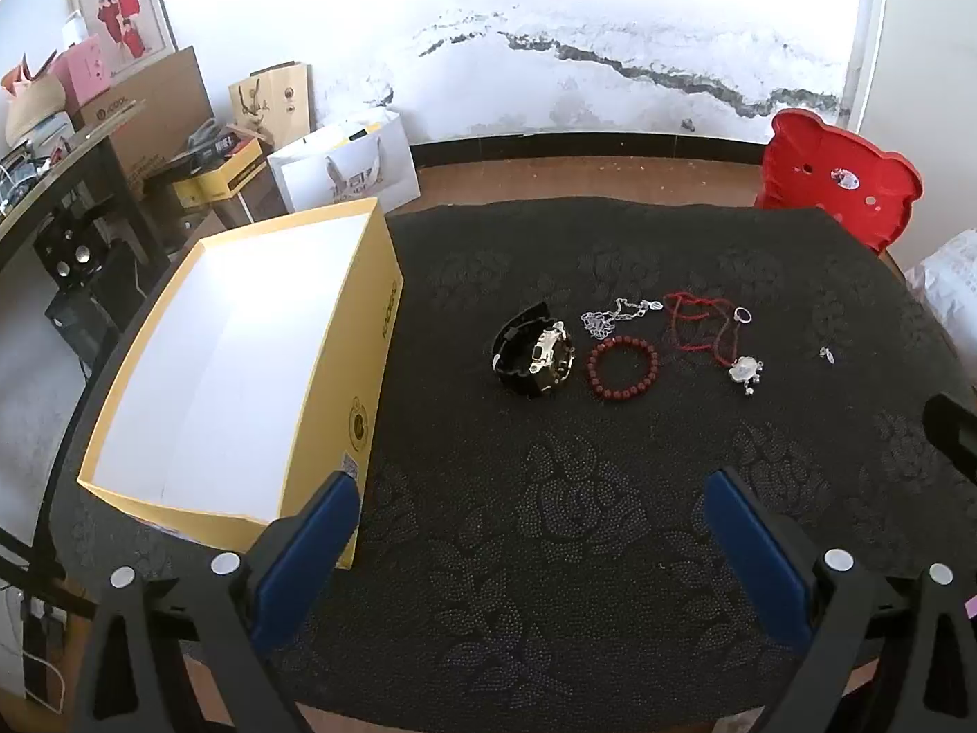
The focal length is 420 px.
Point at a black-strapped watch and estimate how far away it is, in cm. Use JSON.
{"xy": [532, 349], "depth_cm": 35.8}
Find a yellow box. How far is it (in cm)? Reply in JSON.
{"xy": [248, 384], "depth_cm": 36.7}
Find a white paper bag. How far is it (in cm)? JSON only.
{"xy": [362, 156], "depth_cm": 114.5}
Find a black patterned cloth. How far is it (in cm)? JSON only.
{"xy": [540, 578], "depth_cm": 25.5}
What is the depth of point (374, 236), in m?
0.354
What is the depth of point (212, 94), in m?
1.188
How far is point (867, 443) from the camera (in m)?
0.290
